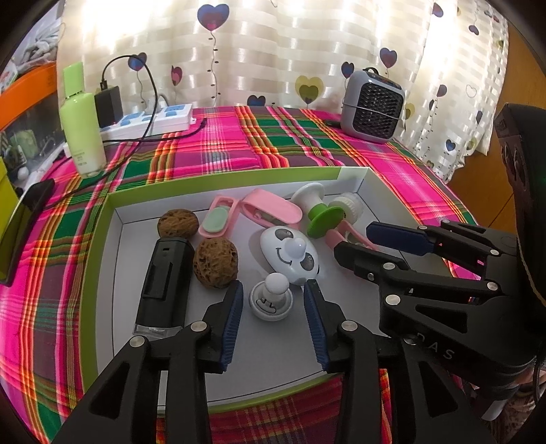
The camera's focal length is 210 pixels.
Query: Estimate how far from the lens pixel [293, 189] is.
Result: 17.9 cm
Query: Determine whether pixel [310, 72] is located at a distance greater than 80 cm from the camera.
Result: no
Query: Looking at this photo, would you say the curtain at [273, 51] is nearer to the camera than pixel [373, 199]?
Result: no
